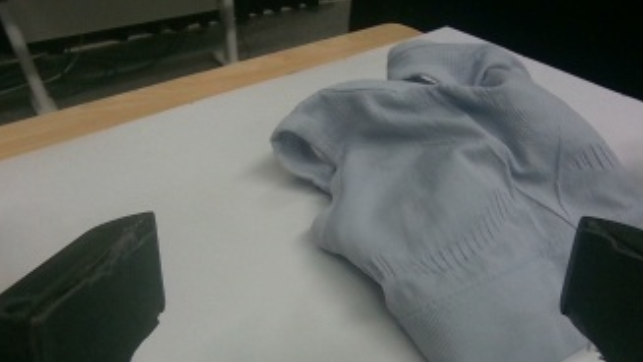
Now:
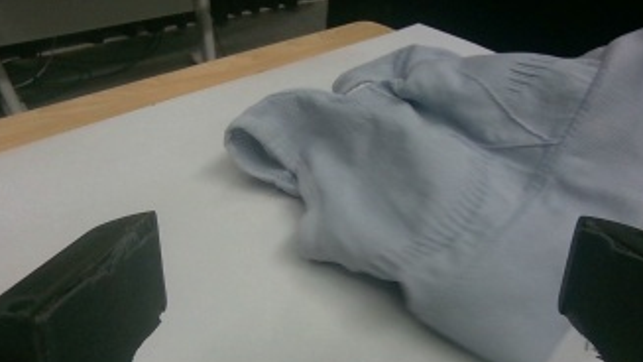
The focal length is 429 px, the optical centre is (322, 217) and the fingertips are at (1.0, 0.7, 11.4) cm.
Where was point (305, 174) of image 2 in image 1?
[343, 172]
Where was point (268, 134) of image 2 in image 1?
[316, 131]
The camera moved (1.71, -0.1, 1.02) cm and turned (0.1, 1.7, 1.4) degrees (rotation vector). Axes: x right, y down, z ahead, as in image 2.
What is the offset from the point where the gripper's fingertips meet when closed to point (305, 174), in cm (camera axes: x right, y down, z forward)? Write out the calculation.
In image 1: (343, 172)
Lens distortion: small
Corrected for the turn = (343, 172) rotated by (-0.1, -1.7, -1.4) degrees = (329, 172)
Disparity in x = 329 - 305 = 24 px
Pixels from centre = 329 - 322 = 7 px
Depth = (focal length · move right - pixels from centre · move ahead) / disparity = (429 · 1.71 - 7 · 1.02) / 24 = (733.59 - 7.14) / 24 = 726.45 / 24 = 30.3 cm
Right of the camera = (x - centre x) · depth / focal length = (305 - 322) · 30.3 / 429 = -1.2 cm
Down from the camera = (y - centre y) · depth / focal length = (174 - 217) · 30.3 / 429 = -3.0 cm
Offset = (right, down, depth) - fingertips = (-1.2, -3.0, 30.3) - (1.0, 0.7, 11.4) = (-2.2, -3.7, 18.9) cm
Between the fingers? no
